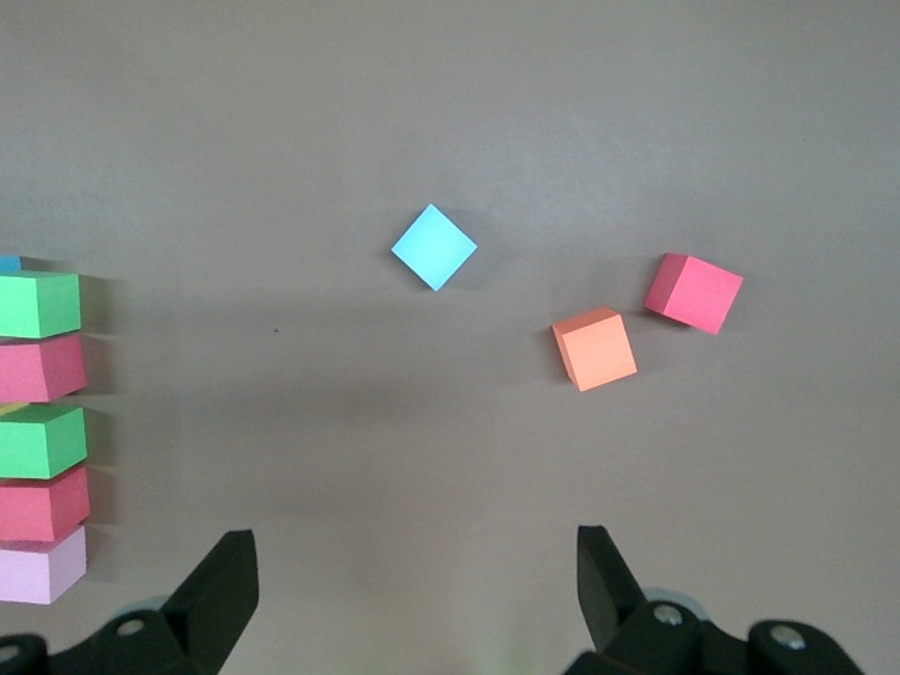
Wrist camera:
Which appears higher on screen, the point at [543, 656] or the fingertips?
The fingertips

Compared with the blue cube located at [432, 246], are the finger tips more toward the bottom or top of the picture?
Bottom

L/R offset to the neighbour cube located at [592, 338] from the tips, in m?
Right: 0.151 m

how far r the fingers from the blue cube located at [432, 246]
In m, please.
0.388 m

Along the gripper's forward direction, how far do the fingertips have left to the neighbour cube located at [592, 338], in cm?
37.5 cm

